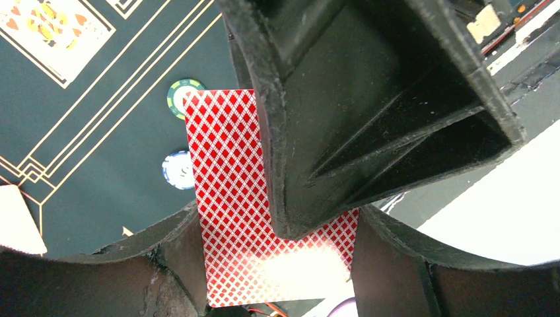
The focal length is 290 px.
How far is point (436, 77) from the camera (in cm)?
6.3
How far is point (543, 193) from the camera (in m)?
0.353
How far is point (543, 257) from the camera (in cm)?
38.5
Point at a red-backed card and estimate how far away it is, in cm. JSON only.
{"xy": [263, 267], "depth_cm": 12.0}
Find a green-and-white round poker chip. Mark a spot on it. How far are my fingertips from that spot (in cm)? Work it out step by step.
Where the fingertips would meet: pixel (282, 194), depth ~ 14.9 cm
Green-and-white round poker chip: pixel (185, 82), depth ~ 27.6 cm
Forward = object depth - fingertip depth = 27.6 - 14.9 = 12.7 cm
Right of the fingertips ~ -9.5 cm
Down from the fingertips ~ -9.3 cm
Total distance = sqrt(forward**2 + right**2 + down**2) = sqrt(12.7**2 + (-9.5)**2 + (-9.3)**2) = 18.4 cm
